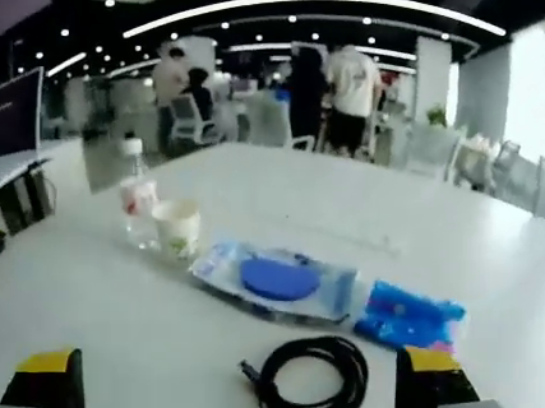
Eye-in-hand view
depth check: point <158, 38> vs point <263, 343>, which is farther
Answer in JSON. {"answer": "point <158, 38>"}
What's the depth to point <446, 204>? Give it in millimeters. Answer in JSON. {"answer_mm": 671}
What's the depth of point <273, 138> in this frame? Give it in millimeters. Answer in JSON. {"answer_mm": 2434}
